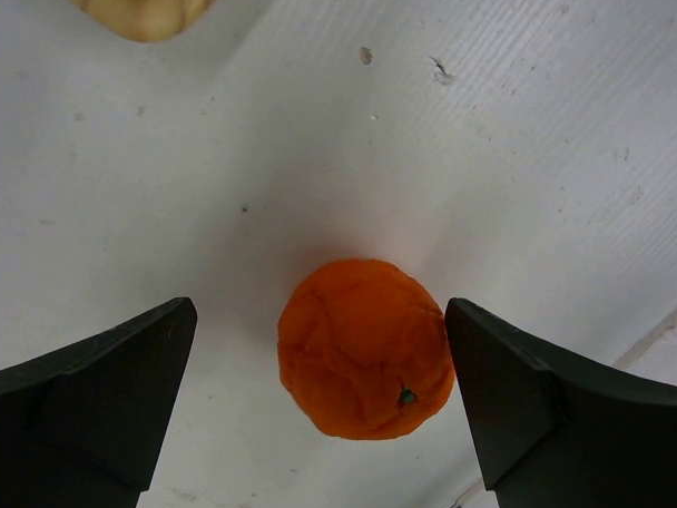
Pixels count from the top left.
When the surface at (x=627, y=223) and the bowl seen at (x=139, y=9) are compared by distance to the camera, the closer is the bowl seen at (x=139, y=9).
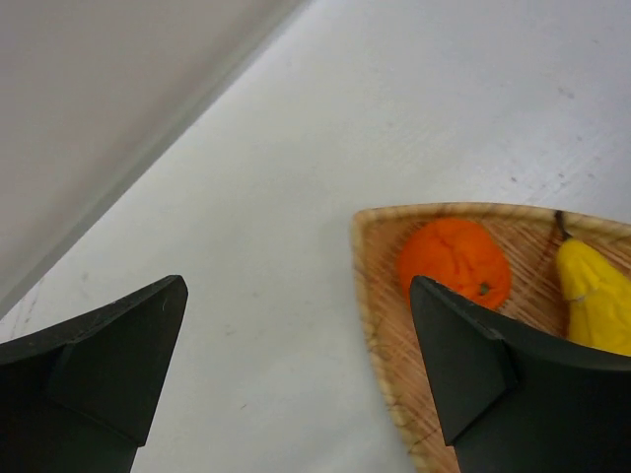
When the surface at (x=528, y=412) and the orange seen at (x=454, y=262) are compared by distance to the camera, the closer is the surface at (x=528, y=412).
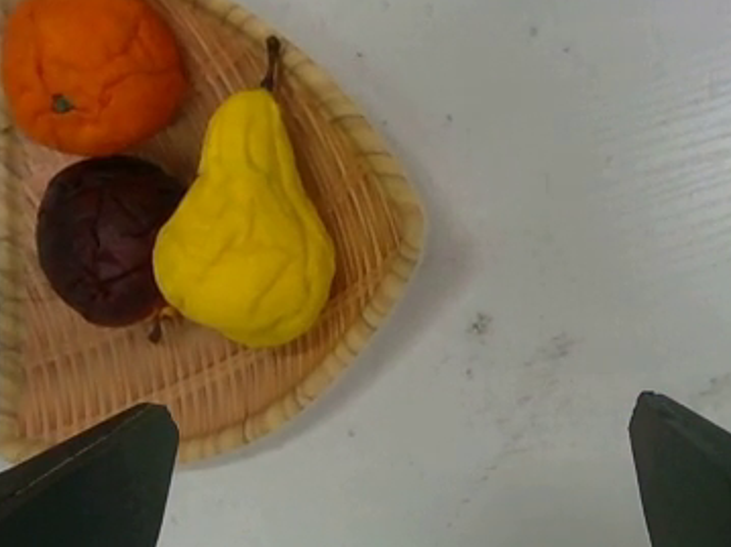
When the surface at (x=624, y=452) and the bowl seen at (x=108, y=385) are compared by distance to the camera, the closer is the surface at (x=624, y=452).
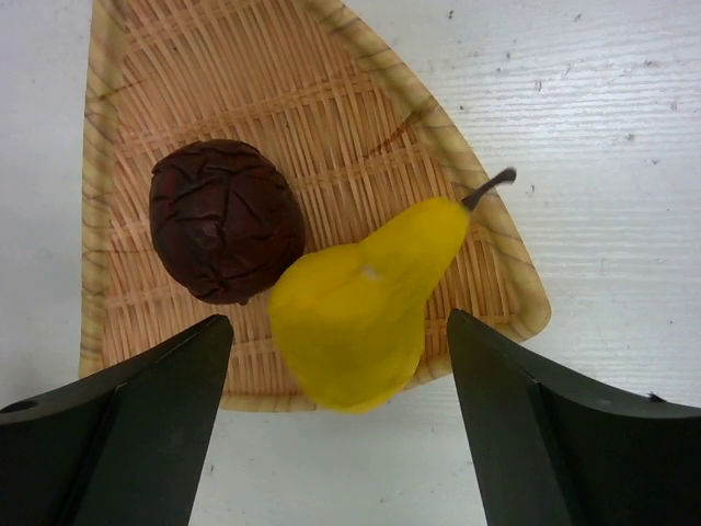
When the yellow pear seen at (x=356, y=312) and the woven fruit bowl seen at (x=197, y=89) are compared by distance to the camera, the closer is the yellow pear.
